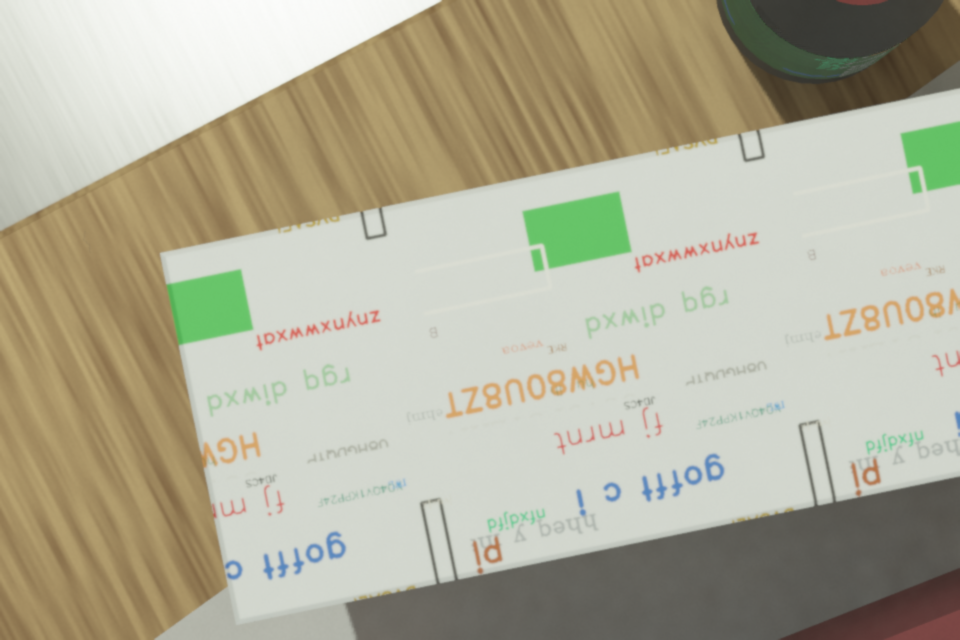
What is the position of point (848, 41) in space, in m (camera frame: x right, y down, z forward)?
(0.076, -0.058, 0.704)

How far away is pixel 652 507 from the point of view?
511 mm

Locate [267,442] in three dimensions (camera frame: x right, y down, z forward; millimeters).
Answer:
(-32, 18, 511)

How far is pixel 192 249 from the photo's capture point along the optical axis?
512 mm

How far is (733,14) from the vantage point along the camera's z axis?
0.758 m

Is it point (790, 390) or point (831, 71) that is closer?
point (790, 390)

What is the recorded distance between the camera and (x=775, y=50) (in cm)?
74.3

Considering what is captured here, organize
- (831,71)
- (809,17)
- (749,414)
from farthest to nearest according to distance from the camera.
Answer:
(831,71)
(809,17)
(749,414)

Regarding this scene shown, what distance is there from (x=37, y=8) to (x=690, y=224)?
1055 mm

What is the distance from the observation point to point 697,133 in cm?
78.7

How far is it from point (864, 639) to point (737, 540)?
0.068m

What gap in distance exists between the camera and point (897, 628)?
2.362ft

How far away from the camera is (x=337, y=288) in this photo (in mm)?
511

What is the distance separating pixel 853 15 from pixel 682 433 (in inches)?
8.07

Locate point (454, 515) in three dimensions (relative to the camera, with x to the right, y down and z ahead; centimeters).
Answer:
(-0.4, 2.9, 51.1)

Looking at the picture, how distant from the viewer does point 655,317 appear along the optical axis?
0.511 meters

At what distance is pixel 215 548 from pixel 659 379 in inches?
11.51

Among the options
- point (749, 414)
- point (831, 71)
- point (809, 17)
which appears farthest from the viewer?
point (831, 71)

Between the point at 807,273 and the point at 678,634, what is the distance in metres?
0.286

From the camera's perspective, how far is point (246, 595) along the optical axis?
0.511 meters

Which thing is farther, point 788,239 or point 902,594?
point 902,594

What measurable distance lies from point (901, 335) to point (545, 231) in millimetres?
56
